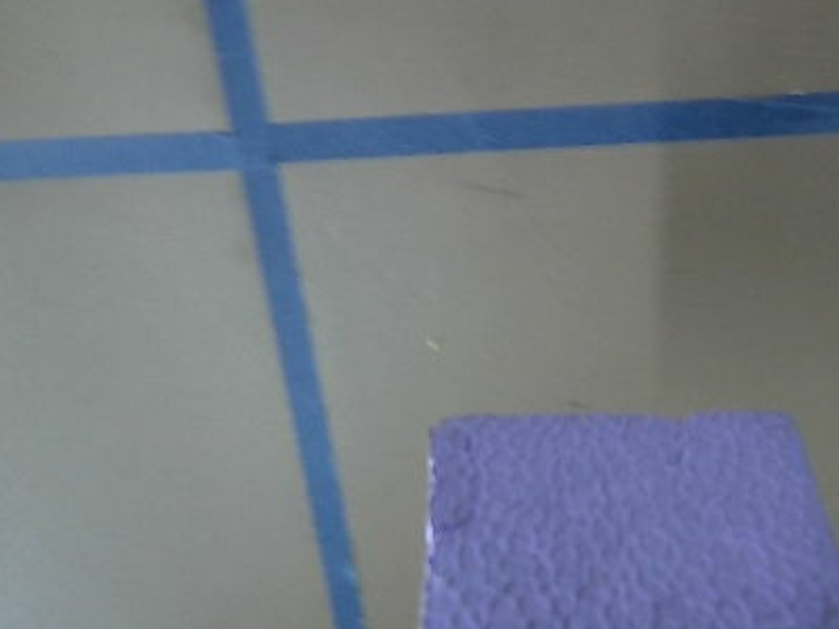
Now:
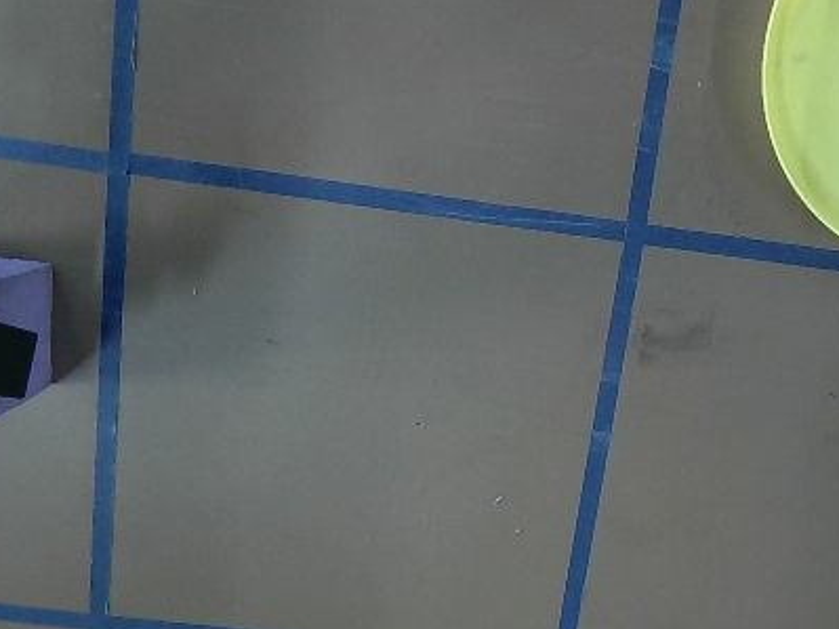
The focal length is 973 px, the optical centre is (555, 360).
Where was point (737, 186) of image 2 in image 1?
out of view
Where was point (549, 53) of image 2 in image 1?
out of view
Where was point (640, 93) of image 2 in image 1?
out of view
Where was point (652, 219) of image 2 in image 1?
out of view
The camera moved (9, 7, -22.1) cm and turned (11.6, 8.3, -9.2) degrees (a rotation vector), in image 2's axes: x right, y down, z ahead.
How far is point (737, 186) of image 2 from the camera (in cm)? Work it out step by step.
Same point in image 1: out of view, so can't triangulate
Estimated depth ≈ 46.5 cm
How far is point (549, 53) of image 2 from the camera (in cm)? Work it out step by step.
Same point in image 1: out of view, so can't triangulate
Estimated depth ≈ 44.6 cm
